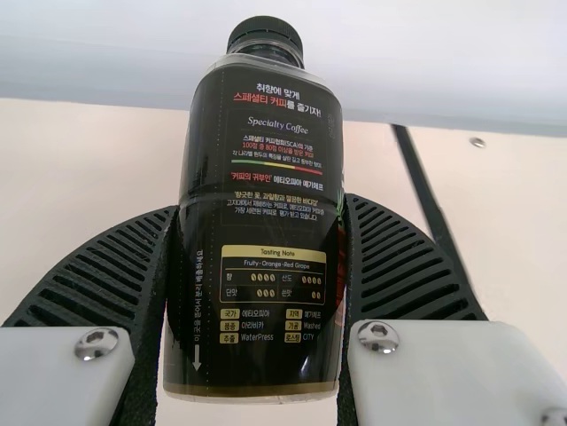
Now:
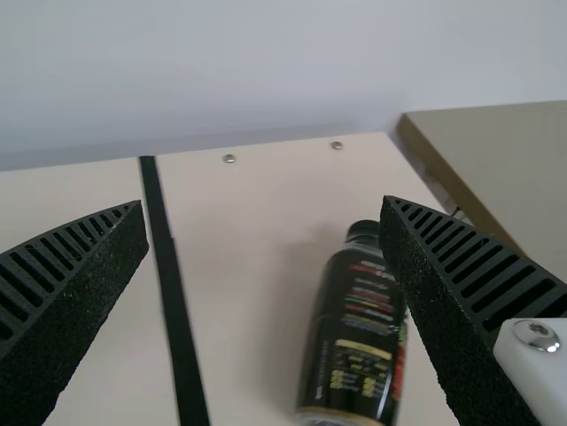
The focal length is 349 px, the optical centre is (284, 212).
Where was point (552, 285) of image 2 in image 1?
on the gripper
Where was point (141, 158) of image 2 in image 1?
[394, 127]
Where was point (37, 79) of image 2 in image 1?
[327, 32]
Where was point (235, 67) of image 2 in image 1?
[504, 45]
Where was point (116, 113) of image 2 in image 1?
[372, 76]
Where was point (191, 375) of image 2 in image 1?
hidden
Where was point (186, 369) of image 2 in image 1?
hidden
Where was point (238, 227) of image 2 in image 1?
[501, 209]
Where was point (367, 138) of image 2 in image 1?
out of view
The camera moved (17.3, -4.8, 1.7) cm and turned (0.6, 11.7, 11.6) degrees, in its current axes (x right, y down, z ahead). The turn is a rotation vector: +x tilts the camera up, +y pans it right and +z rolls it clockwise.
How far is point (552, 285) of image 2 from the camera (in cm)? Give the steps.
In image 1: it moves with the camera, so can't triangulate
Depth by eye ≈ 7.0 cm
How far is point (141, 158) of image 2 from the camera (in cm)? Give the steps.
In image 1: (394, 127)
Lens distortion: small
Corrected for the turn = (394, 127) rotated by (-0.6, -11.7, -11.6) degrees = (302, 121)
Disparity in x = 302 − 141 = 161 px
Pixels from centre = 302 − 284 = 18 px
Depth = (focal length × move right − pixels from centre × move ahead) ÷ disparity = (349 × 17.3 − 18 × 1.7) ÷ 161 = (6037.7 − 30.6) ÷ 161 = 6007.1 ÷ 161 = 37.3 cm
